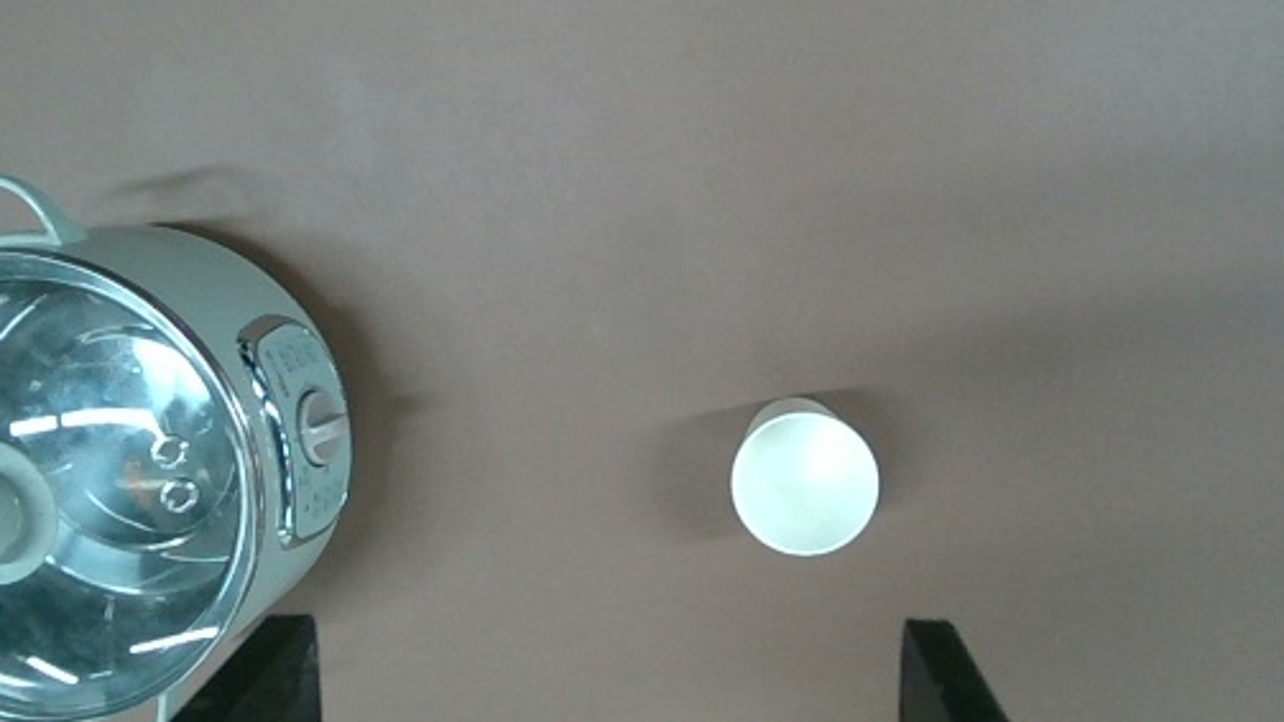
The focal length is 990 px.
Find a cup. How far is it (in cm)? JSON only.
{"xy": [802, 468], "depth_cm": 51.6}
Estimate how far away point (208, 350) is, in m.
0.482
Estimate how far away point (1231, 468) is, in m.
0.589
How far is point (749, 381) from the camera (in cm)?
59.6
